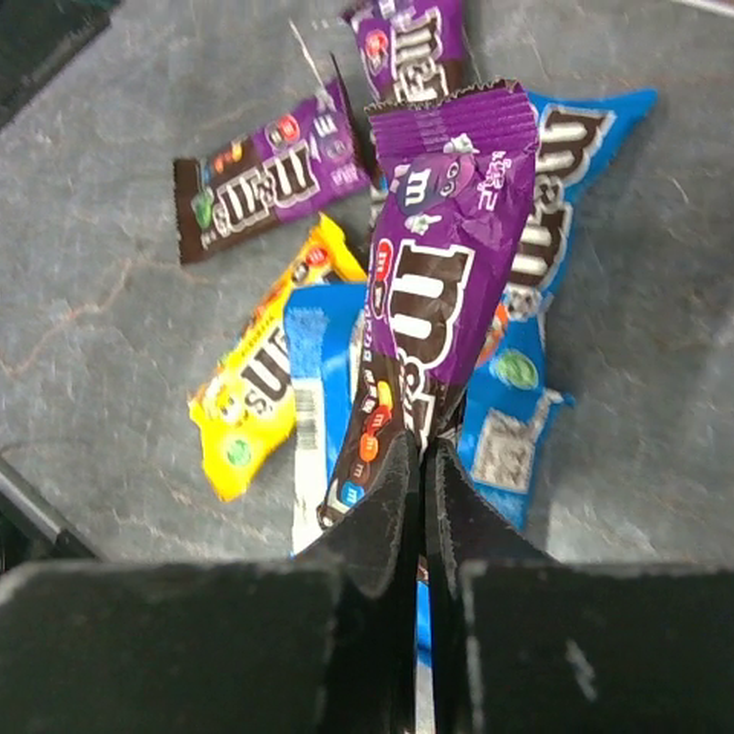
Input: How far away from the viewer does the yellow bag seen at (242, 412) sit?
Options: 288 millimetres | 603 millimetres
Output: 288 millimetres
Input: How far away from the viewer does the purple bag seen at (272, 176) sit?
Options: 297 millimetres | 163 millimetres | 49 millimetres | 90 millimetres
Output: 297 millimetres
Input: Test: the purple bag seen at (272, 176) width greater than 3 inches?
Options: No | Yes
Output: No
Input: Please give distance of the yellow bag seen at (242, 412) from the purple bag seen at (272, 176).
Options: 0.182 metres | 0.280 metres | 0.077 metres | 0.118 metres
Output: 0.118 metres
